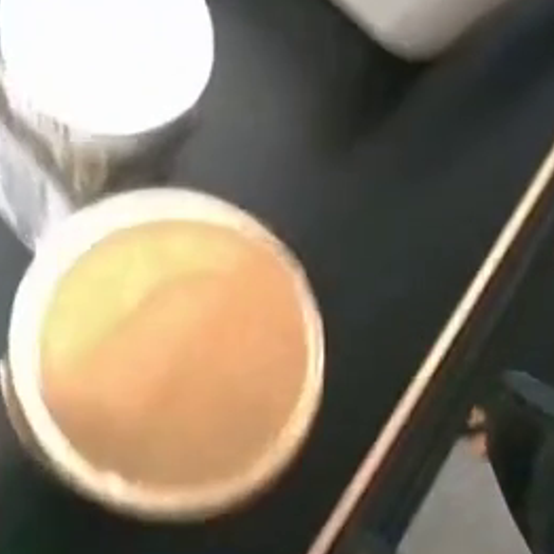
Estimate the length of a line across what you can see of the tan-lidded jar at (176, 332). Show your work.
Actual size: about 6.4 cm
Endpoints: (96, 500), (236, 208)
Apparent size = sqrt((236 - 96)^2 + (500 - 208)^2) = 324 px
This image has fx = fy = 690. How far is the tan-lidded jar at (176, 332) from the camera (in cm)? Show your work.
Distance = focal length * actual size / apparent size = 690 * 6.4 / 324 = 13.6 cm
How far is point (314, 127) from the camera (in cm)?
27.6
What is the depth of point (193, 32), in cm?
14.9
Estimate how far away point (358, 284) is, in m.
0.264
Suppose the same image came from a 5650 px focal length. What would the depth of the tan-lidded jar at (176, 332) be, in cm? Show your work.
Distance = focal length * actual size / apparent size = 5650 * 6.4 / 324 = 111.6 cm
